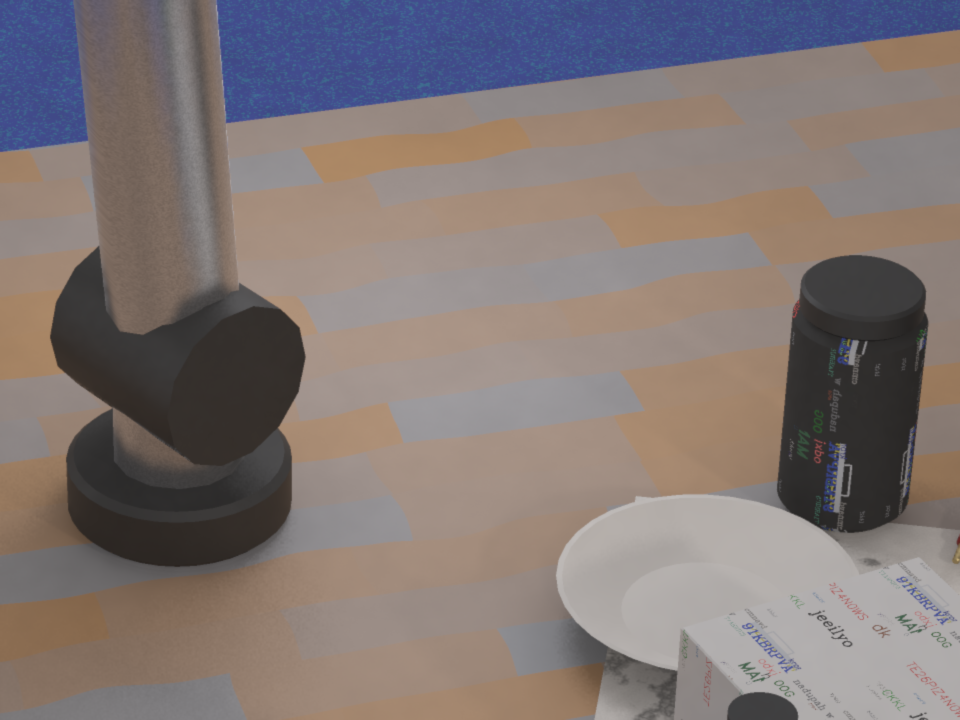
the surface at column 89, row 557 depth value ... 194cm.
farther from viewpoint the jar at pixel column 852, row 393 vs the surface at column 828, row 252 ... The surface at column 828, row 252.
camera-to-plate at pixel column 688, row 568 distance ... 194cm.
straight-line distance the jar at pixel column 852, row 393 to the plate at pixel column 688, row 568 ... 13cm.
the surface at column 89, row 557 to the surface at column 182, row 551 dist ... 5cm.
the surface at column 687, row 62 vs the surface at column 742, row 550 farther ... The surface at column 687, row 62.
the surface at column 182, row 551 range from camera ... 192cm.
